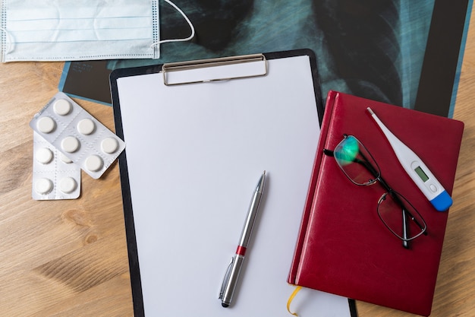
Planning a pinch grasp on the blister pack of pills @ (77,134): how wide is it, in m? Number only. 0.049
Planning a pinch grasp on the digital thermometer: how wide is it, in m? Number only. 0.019
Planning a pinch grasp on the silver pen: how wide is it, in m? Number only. 0.009
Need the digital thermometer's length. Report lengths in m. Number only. 0.128
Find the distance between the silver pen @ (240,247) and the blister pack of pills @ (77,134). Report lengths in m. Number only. 0.206
